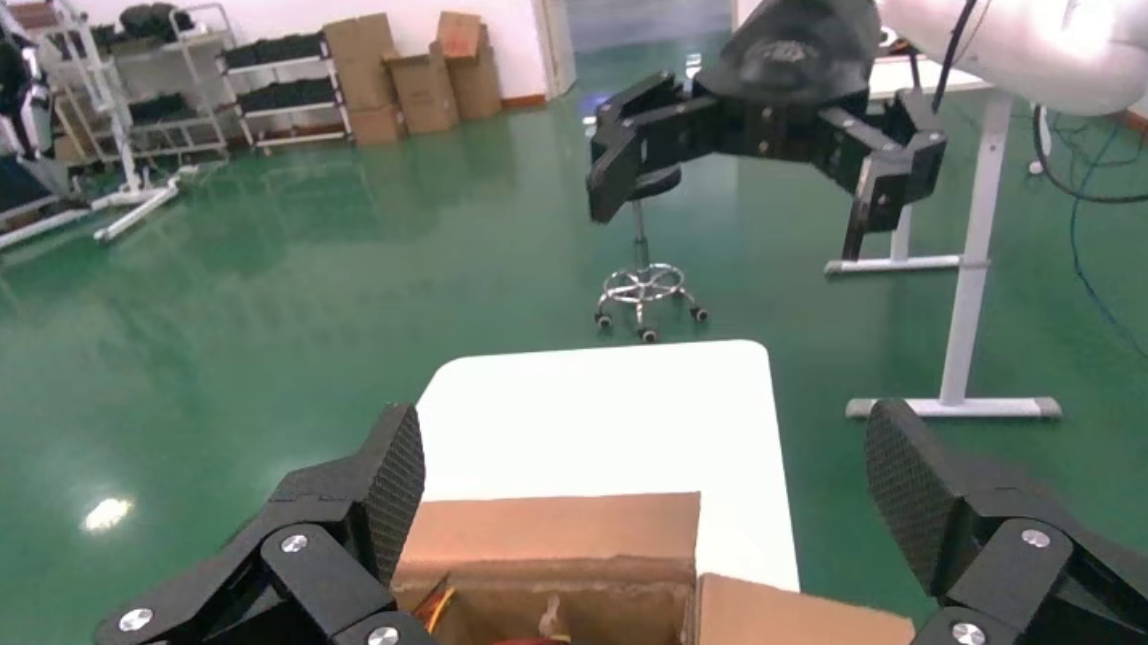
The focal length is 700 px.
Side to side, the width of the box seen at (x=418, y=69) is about 0.37 meters.
